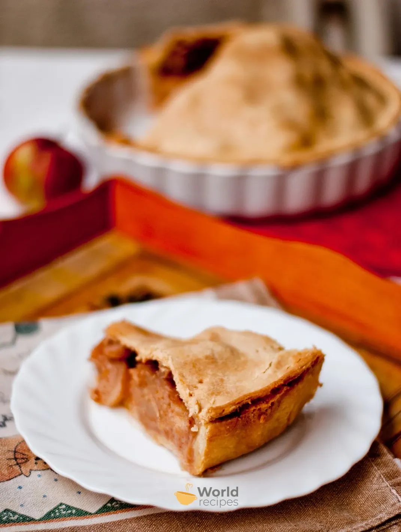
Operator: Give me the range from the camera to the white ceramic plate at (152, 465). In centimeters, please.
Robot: 49.5 cm
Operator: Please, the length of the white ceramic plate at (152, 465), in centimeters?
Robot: 19.3 cm
